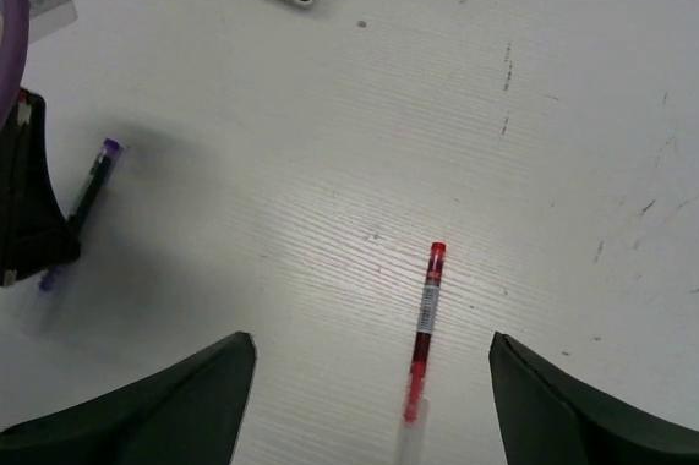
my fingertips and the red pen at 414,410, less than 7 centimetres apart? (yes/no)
No
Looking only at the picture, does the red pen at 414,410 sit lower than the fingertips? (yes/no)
Yes
